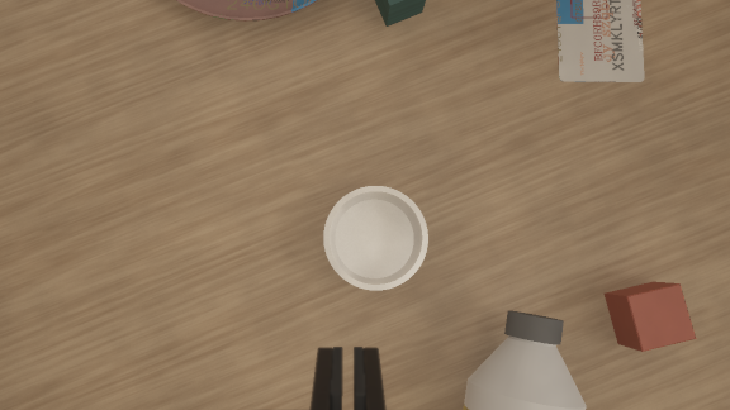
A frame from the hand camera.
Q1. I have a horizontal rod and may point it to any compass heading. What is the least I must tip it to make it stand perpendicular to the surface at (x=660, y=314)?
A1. 90 deg

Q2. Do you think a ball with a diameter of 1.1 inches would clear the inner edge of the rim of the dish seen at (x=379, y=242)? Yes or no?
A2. yes

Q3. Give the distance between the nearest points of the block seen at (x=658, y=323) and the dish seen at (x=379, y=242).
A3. 4.5 inches

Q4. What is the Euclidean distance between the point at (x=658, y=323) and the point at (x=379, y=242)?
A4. 6.4 inches

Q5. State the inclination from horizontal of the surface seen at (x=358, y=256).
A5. 0 deg

